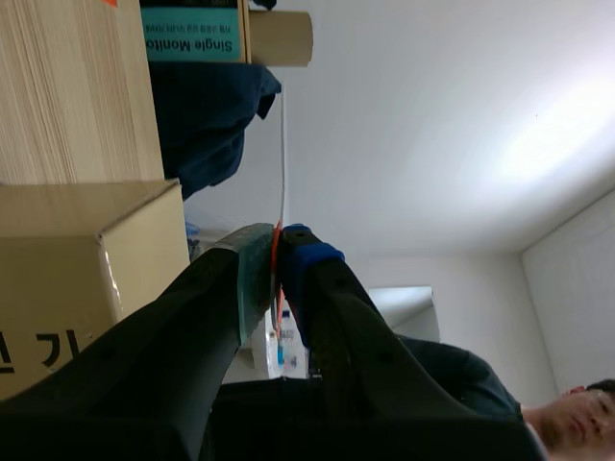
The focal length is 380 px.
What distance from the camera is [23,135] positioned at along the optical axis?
0.771 feet

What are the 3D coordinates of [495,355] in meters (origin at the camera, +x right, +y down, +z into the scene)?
(1.105, 0.776, 2.263)

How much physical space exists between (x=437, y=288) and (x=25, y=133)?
2.44 metres

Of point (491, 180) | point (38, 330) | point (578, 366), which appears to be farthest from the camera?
point (578, 366)

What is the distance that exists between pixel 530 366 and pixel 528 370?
26mm

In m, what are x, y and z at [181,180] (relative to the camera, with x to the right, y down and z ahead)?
(-0.209, -0.076, 0.592)

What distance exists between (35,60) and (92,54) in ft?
0.26

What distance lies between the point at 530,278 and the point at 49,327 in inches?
103.56

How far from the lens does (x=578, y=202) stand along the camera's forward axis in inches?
70.65

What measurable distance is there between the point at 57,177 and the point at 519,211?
2047mm

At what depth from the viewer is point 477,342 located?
7.541 feet

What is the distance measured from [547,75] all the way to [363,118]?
1.870 feet

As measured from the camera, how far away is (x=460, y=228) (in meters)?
2.07

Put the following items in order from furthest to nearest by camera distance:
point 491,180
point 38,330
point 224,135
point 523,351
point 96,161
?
point 523,351
point 491,180
point 224,135
point 96,161
point 38,330

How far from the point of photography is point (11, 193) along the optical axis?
0.20 m

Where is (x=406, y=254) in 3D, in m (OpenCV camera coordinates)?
(0.605, 0.167, 2.437)

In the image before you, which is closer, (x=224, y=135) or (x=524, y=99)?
(x=224, y=135)

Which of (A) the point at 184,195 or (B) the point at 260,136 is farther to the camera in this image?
(B) the point at 260,136

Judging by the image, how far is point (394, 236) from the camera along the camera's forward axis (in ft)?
7.19

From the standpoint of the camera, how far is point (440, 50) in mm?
1050

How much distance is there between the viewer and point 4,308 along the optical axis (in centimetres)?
14.3

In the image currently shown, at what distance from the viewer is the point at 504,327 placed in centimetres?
231.3
